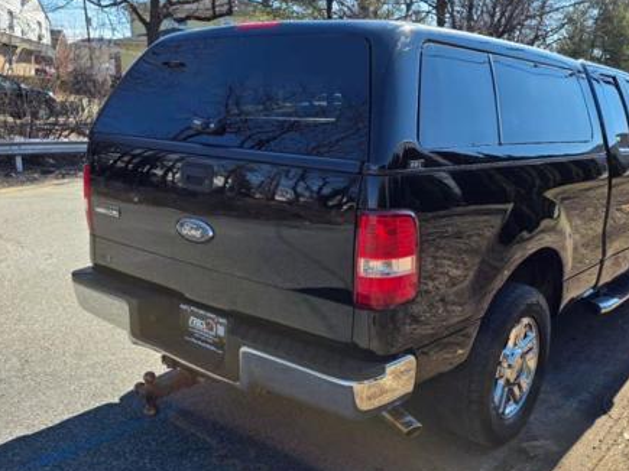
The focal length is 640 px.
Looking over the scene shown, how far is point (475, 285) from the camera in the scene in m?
2.80

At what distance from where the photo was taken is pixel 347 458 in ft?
10.3

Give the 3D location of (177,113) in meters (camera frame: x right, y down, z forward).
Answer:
(-0.65, -0.58, 3.14)

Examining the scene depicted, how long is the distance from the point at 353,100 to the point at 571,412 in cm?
236

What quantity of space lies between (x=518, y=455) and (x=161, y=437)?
6.05 ft

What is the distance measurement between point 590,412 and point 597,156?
1.58 metres

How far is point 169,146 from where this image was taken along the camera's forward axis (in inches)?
120

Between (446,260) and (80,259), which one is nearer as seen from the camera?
(446,260)

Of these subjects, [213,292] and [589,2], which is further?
[589,2]

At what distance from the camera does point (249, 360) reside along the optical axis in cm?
263

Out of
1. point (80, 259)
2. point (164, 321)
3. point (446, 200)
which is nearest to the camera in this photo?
point (446, 200)

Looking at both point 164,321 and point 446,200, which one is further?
point 164,321

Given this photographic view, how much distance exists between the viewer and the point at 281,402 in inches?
144

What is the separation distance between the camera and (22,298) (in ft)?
17.4

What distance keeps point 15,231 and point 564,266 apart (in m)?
6.28

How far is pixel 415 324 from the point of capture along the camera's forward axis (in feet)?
8.29

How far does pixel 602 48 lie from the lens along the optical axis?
111 feet

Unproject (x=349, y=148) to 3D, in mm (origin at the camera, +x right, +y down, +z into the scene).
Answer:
(134, -333, 2438)

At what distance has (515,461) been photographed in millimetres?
3136

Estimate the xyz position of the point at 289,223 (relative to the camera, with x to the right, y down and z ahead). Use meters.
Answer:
(-0.10, -0.05, 2.56)

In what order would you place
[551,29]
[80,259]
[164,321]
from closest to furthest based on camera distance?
[164,321] < [80,259] < [551,29]

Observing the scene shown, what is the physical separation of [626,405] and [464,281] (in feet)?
5.76

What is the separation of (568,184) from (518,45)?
0.82 meters
